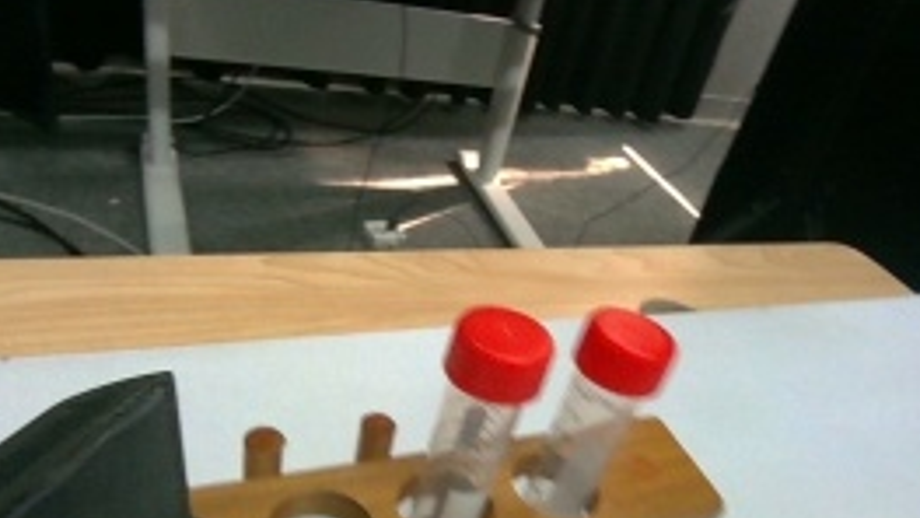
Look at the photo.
**Question:** Judging by the image, how wide do you think the bright red cap at (498, 355) is (m)? Number only.
**Answer:** 0.019

